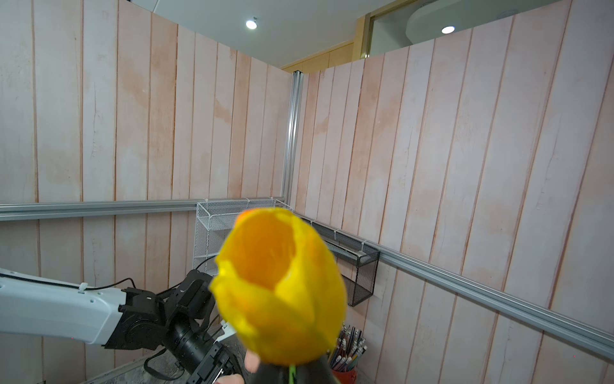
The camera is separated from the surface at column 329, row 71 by 79.4 cm.
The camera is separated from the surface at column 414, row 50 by 57.9 cm.
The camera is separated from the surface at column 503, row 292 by 45.5 cm.
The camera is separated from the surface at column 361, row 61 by 69.7 cm.
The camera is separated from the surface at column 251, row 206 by 80.8 cm.
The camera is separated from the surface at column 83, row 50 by 51.9 cm.
